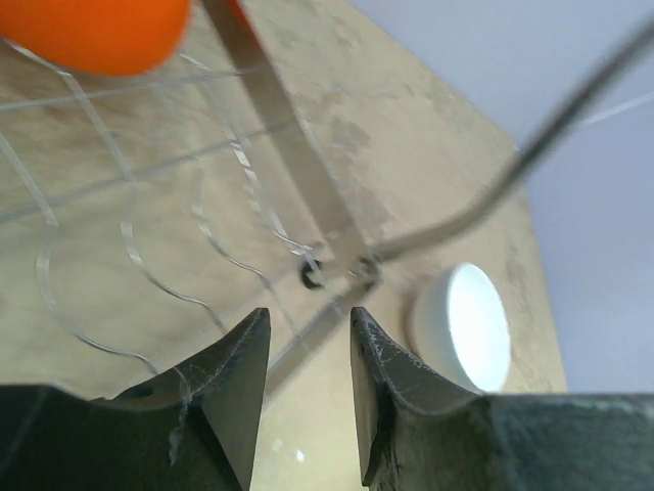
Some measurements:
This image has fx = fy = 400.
### What is the distance between the camera and the surface at (121, 84)?
0.242 meters

### Identify the one closer to the camera: the surface at (403, 369) or the surface at (243, 263).
The surface at (403, 369)

### Using depth, how far is the surface at (189, 247) from the surface at (243, 263)?
0.041 meters

### Quick check: how far is the surface at (121, 84) from the surface at (398, 271)?
0.286 meters

### Which is nearest the camera out of the surface at (281, 184) and the surface at (398, 271)?
The surface at (281, 184)

